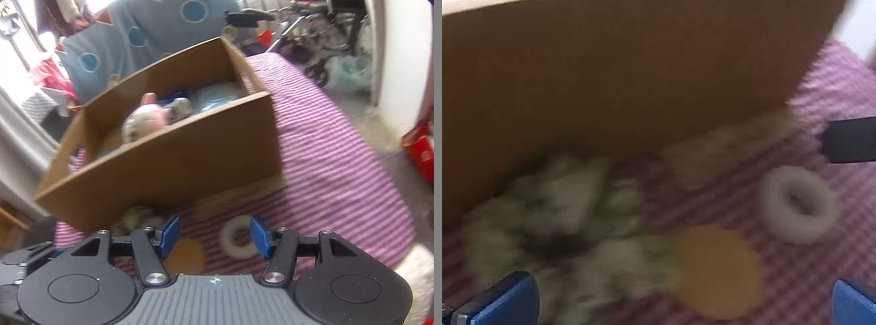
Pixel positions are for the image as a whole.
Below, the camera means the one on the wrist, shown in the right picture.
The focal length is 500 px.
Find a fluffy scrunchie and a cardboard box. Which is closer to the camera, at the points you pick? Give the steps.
Fluffy scrunchie: pixel (579, 231), depth ≈ 19.8 cm
Cardboard box: pixel (499, 98), depth ≈ 17.2 cm
Compare the depths: 17.2 < 19.8
Closer to the camera: cardboard box
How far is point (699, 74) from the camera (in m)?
0.241
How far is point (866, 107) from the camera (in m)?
0.370
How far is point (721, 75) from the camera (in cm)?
25.3
